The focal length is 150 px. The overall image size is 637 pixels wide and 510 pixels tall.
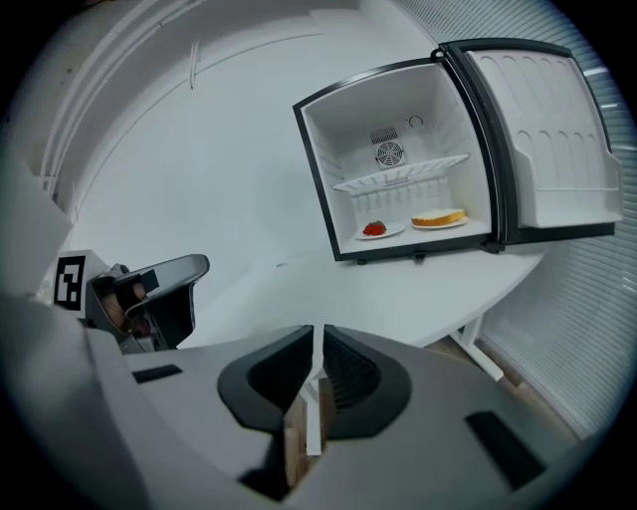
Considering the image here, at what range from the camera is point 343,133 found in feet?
1.519

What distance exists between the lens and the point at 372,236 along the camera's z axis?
0.388 meters

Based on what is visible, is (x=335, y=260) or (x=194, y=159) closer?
(x=335, y=260)

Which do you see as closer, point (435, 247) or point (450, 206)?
point (435, 247)

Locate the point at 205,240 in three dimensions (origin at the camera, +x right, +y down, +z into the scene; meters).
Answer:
(-0.615, -0.067, 0.705)

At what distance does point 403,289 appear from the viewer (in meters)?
0.251

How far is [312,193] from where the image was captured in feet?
2.188

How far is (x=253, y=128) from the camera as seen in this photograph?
23.58 inches

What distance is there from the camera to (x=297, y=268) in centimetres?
55.9

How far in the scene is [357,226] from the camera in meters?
0.559

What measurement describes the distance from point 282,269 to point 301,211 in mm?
282

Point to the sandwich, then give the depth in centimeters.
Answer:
(440, 219), 30.5 centimeters

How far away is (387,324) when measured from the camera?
0.635ft

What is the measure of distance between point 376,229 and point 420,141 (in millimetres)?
349

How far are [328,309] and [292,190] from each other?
575 millimetres

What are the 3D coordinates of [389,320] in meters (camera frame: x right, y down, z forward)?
(0.104, 0.099, 0.199)

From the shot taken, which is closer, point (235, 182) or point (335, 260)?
point (335, 260)

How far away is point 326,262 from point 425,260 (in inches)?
11.89
